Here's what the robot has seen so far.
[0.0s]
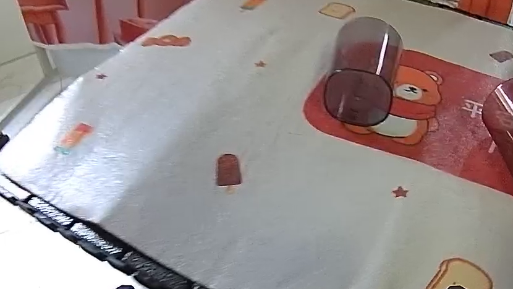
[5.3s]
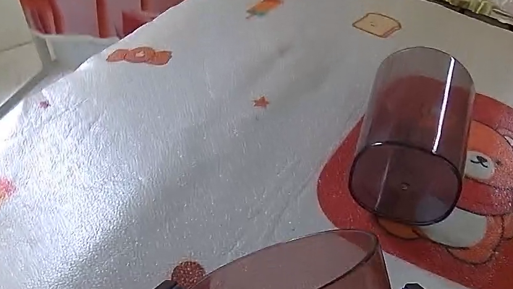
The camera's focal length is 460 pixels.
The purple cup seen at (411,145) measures 59 mm across.
